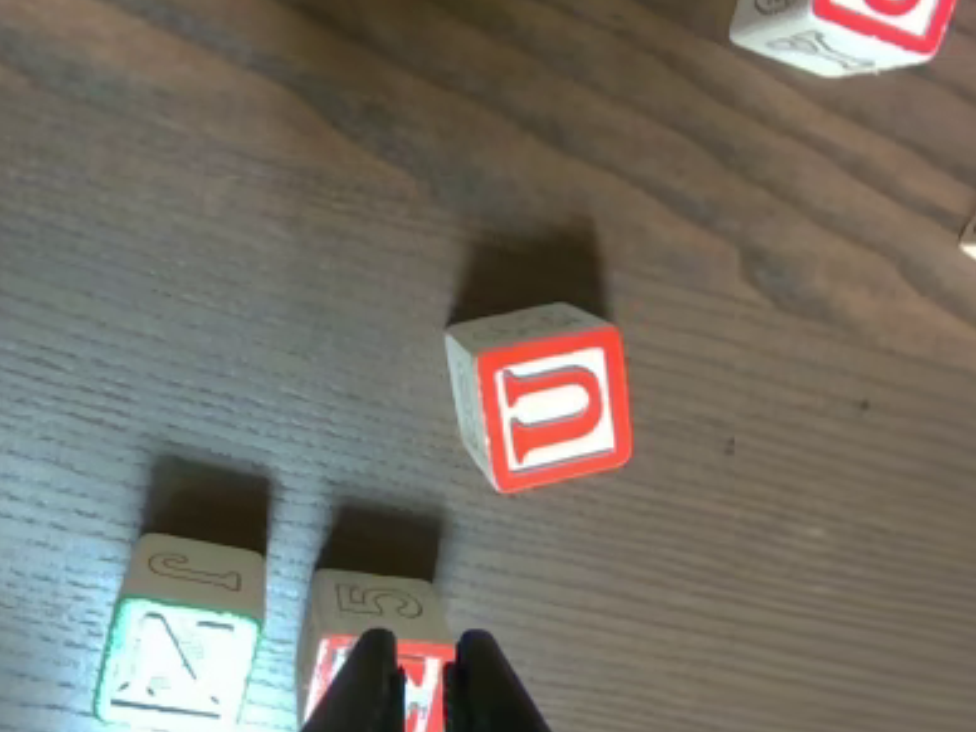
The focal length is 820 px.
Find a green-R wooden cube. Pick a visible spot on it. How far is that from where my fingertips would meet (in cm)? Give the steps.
Where the fingertips would meet: at (410, 677), depth ≈ 9.5 cm
Green-R wooden cube: at (187, 622), depth ≈ 16.2 cm
Forward = object depth - fingertip depth = 16.2 - 9.5 = 6.7 cm
Right of the fingertips ≈ -4.5 cm
Down from the fingertips ≈ 1.3 cm
Straight-line distance = √(forward² + right² + down²) = √(6.7² + (-4.5)² + 1.3²) = 8.2 cm
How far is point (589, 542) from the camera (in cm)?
20.8
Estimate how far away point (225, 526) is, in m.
0.19
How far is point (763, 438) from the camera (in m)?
0.21
